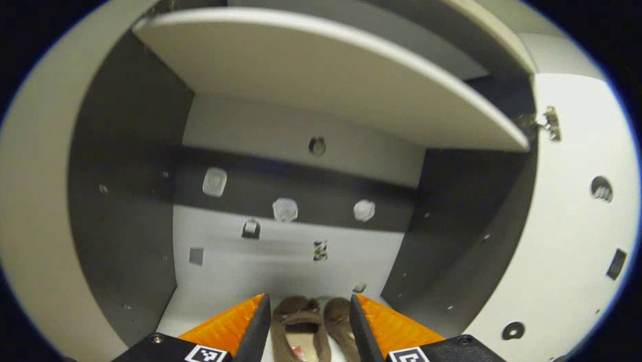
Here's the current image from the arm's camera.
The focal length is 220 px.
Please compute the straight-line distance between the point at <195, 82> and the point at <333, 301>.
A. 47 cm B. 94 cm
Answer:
A
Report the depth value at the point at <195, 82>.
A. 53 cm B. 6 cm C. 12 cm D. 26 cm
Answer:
D
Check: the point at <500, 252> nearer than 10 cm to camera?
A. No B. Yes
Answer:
A
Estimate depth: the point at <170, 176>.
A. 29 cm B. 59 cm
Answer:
A
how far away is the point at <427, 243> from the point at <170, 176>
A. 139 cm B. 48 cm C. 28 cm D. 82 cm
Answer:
B
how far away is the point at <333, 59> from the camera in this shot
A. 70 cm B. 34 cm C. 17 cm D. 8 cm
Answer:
C
